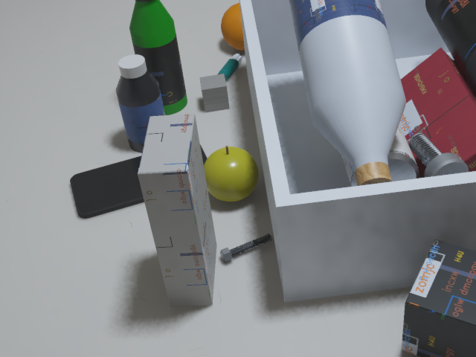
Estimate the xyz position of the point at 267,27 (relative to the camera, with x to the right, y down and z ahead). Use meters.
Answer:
(0.037, -0.192, 0.912)

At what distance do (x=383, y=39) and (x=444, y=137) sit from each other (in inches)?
4.88

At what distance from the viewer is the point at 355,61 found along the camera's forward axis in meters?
0.64

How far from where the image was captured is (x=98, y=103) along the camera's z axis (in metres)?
0.95

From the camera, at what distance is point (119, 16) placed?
113.8cm

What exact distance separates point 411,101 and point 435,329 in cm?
29.5

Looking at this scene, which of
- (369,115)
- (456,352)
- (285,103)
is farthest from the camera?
(285,103)

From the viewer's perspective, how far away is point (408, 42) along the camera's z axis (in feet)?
3.09

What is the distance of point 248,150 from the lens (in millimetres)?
842

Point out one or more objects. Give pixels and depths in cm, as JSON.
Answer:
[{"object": "bolt", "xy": [243, 248], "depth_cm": 71.0}, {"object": "block", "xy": [214, 93], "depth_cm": 89.4}]

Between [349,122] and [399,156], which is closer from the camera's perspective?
[349,122]

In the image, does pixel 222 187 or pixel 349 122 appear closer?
pixel 349 122

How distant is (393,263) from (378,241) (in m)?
0.03

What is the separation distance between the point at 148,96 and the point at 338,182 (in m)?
0.23

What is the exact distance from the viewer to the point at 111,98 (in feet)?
3.14

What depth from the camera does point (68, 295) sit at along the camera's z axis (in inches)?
27.42

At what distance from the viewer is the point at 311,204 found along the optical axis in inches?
23.12

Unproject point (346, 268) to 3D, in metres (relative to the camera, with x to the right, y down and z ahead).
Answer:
(0.097, 0.081, 0.640)
